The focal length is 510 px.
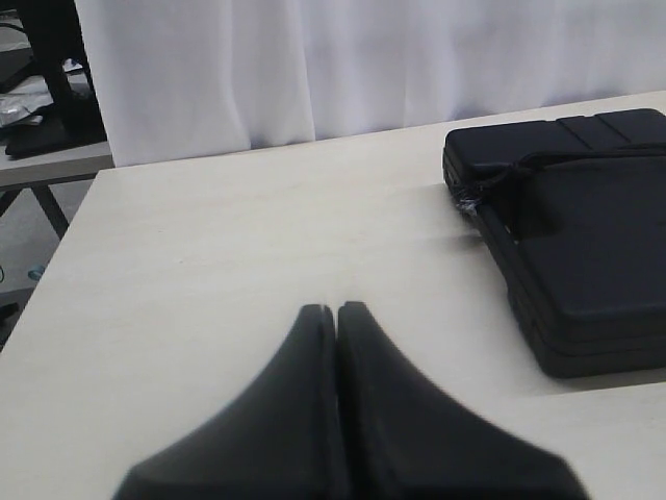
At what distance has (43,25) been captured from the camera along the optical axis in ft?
2.266

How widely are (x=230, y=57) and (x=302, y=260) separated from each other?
0.962 feet

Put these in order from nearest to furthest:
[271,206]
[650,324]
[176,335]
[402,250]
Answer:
[650,324], [176,335], [402,250], [271,206]

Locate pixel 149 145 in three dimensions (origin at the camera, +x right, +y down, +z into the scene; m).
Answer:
(-0.233, -0.105, 0.660)

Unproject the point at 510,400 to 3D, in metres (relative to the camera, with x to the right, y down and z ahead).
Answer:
(0.110, 0.107, 0.317)

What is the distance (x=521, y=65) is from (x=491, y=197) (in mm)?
335

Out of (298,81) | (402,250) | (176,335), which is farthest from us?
(298,81)

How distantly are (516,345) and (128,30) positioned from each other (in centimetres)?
51.9

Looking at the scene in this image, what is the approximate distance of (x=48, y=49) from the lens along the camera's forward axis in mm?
708

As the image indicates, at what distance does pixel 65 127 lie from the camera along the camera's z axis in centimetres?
76.1

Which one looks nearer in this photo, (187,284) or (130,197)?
(187,284)

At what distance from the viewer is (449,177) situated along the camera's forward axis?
0.516 metres

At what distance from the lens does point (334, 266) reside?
1.476 ft

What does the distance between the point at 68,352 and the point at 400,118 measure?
485 mm

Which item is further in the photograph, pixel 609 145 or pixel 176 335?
pixel 609 145

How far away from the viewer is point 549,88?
710 mm

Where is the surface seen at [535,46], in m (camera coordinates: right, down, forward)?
(0.267, -0.236, 0.676)

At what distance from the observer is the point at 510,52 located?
0.675m

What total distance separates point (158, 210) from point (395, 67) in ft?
1.128

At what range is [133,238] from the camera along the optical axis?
522 millimetres

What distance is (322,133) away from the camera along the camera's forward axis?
688 mm

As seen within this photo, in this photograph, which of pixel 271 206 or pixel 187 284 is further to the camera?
pixel 271 206

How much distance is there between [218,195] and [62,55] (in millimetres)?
339
